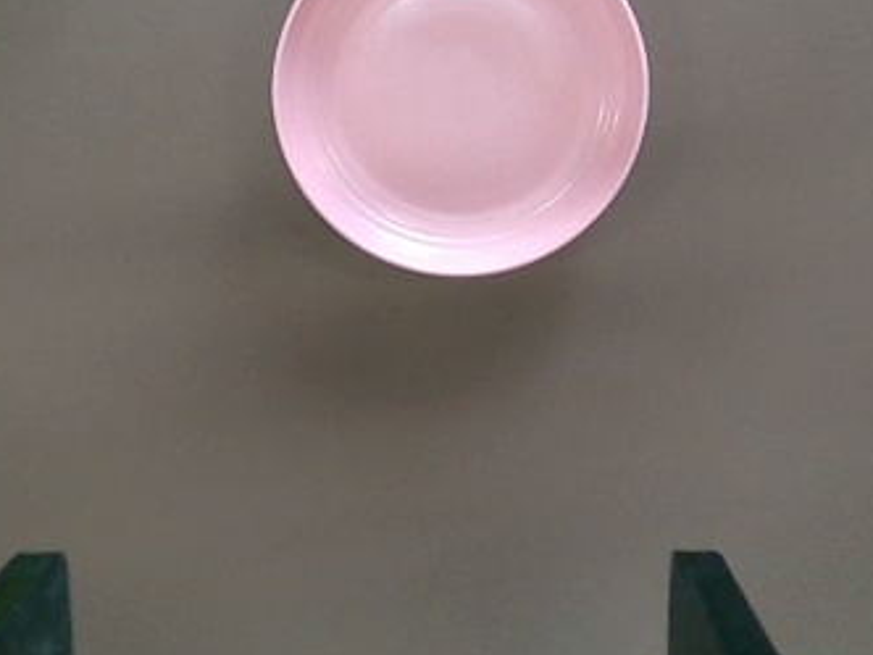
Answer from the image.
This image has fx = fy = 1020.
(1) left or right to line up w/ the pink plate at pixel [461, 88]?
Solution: Right.
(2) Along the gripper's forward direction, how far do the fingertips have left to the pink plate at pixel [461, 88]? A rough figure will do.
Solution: 0.40 m.
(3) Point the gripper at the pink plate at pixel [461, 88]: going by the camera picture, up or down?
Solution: Up.
